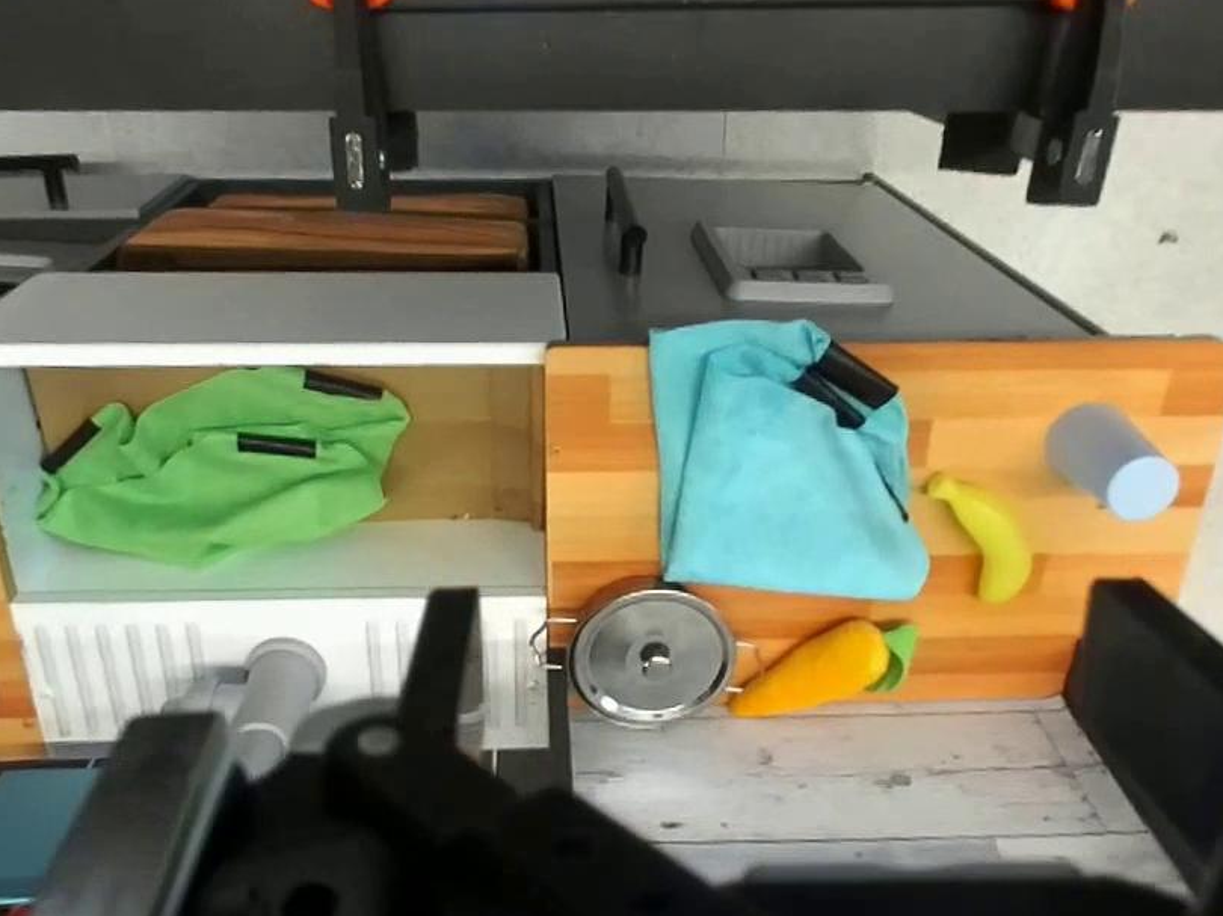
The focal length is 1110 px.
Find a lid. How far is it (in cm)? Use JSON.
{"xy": [675, 679], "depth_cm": 69.4}
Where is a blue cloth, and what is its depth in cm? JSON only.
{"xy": [790, 486], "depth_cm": 62.6}
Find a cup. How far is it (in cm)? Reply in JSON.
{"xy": [1113, 459], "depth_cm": 57.0}
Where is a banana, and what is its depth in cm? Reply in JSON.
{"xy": [986, 537], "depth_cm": 62.8}
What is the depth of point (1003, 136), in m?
0.455
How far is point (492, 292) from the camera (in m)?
0.719
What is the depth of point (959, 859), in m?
0.628
